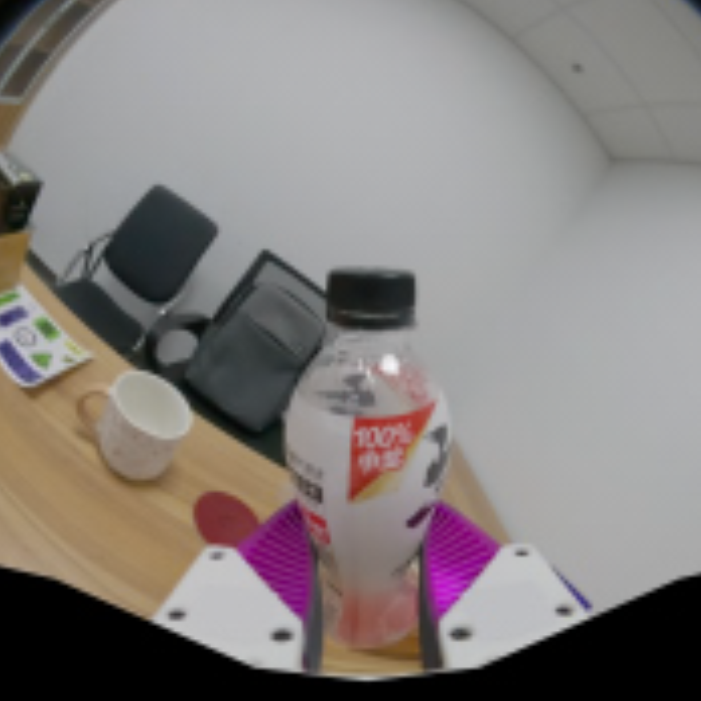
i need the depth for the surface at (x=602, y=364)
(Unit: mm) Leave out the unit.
979
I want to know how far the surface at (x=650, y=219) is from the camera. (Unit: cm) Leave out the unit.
102.5
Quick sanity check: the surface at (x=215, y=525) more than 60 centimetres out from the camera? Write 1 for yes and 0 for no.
0
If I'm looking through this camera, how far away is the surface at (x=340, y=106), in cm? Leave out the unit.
127.4
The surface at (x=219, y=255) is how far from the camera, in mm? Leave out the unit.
1441
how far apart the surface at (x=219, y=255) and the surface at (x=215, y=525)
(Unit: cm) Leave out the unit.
133.4
